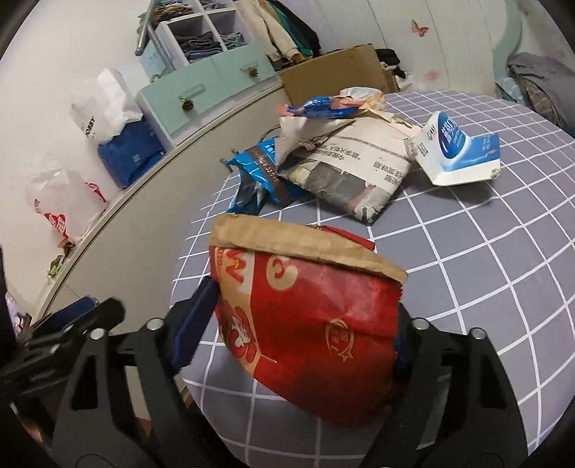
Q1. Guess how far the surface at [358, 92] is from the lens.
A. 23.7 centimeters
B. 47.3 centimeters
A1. A

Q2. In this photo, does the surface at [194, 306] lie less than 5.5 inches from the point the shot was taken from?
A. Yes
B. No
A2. A

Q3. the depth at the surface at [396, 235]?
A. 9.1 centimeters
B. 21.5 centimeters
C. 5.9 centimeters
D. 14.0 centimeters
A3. D

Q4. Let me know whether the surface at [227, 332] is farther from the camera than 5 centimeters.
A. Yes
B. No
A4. A

